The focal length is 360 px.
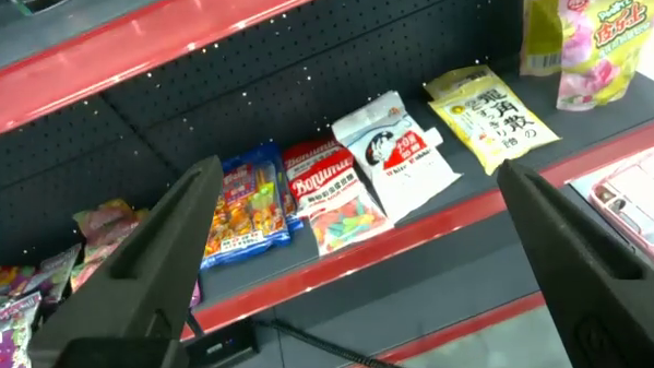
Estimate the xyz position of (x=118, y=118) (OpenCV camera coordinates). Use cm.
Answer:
(-36.4, -11.4, 63.2)

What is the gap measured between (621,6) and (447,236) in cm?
59.5

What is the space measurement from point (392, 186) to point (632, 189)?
2.884ft

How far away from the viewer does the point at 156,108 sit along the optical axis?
634 millimetres

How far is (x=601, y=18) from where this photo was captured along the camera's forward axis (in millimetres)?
504

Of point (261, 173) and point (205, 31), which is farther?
point (261, 173)

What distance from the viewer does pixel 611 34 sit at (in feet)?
1.696

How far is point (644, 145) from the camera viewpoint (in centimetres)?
55.8

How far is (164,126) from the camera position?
66.2 cm

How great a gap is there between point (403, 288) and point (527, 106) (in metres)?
0.502

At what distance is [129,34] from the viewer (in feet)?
0.875

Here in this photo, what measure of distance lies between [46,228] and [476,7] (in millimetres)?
961

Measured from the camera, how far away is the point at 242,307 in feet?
1.861

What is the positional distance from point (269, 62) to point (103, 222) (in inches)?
19.10

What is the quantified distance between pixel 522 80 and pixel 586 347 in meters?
0.705

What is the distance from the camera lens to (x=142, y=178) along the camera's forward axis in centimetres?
72.6

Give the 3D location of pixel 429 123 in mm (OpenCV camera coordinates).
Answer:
(191, -111, 660)

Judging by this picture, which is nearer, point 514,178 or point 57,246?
point 514,178

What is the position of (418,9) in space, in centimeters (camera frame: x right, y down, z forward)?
(16.2, -30.7, 62.5)

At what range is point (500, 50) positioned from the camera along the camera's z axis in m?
0.721

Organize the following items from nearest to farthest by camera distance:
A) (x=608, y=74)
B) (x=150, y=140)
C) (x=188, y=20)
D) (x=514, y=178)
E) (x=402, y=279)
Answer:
(x=514, y=178), (x=188, y=20), (x=608, y=74), (x=150, y=140), (x=402, y=279)

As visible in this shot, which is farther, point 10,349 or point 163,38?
point 10,349

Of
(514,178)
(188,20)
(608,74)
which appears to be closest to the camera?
(514,178)
